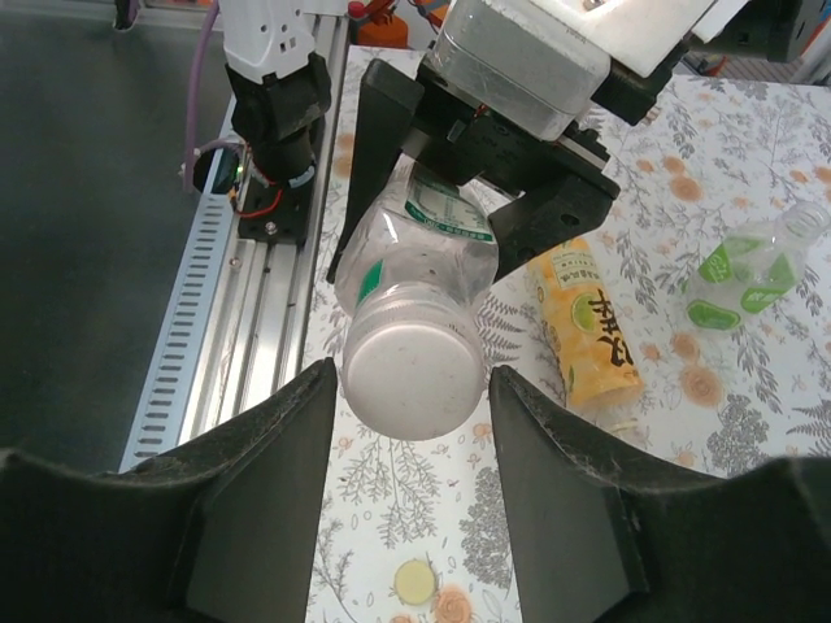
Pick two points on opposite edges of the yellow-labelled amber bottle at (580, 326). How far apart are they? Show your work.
Real size ≈ 5.9 cm
Edge pixels: (549, 339), (614, 314)
Size in pixels = √((614 - 549)² + (339 - 314)²) = 70 px
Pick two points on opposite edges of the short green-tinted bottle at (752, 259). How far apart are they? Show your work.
Real size ≈ 7.2 cm
Edge pixels: (728, 229), (782, 296)
Size in pixels = √((782 - 728)² + (296 - 229)²) = 86 px
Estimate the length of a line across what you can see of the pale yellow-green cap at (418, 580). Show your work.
Real size ≈ 3.0 cm
Edge pixels: (398, 594), (432, 571)
Size in pixels = √((432 - 398)² + (594 - 571)²) = 41 px
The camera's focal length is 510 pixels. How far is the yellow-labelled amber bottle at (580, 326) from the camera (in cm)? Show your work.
Depth = focal length · real size / size in pixels = 510 · 5.9 / 70 = 43.0 cm
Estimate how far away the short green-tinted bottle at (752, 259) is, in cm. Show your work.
Depth = focal length · real size / size in pixels = 510 · 7.2 / 86 = 42.7 cm
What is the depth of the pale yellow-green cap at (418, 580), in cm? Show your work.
Depth = focal length · real size / size in pixels = 510 · 3.0 / 41 = 37.3 cm
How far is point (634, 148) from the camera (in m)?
0.648
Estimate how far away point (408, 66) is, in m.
0.697
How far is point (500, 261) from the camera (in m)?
0.231
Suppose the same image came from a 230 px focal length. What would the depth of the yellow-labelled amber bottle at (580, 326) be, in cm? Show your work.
Depth = focal length · real size / size in pixels = 230 · 5.9 / 70 = 19.4 cm
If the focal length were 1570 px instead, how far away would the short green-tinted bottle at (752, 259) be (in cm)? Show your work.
Depth = focal length · real size / size in pixels = 1570 · 7.2 / 86 = 131.4 cm
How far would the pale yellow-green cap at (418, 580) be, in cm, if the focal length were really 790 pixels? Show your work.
Depth = focal length · real size / size in pixels = 790 · 3.0 / 41 = 57.8 cm
